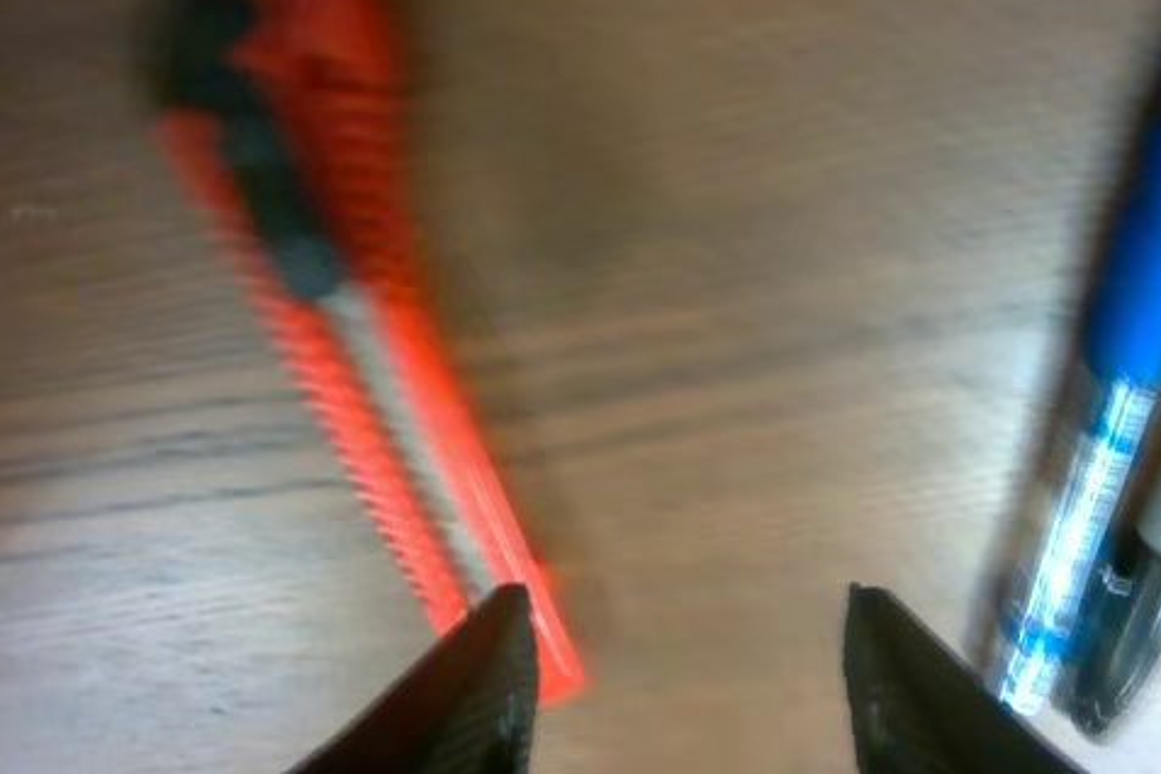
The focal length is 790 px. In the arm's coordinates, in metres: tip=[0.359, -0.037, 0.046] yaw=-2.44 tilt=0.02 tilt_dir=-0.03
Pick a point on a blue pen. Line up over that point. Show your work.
Blue pen: pixel (1152, 295)
Spot straight below the gripper: (699, 398)
Offset right in the picture ≈ 0.072 m
Offset up in the picture ≈ 0.025 m
Picture right, in the arm's axes = (cos(yaw), sin(yaw)) = (cos(-2.44), sin(-2.44)) = (-0.764, -0.645)
Picture up, in the arm's axes = (-sin(yaw), cos(yaw)) = (0.645, -0.764)
Move = offset right × picture right + offset up × picture up = 0.072 × (-0.764, -0.645) + 0.025 × (0.645, -0.764) = (-0.039, -0.066) m
Goal = tip + move = (0.359, -0.037) + (-0.039, -0.066) = (0.320, -0.103) m
Distance to move = √((-0.039)² + (-0.066)²) = 0.077 m
Lined up before the move (within 0.02 m)? 0.077 ≥ 0.02, so no
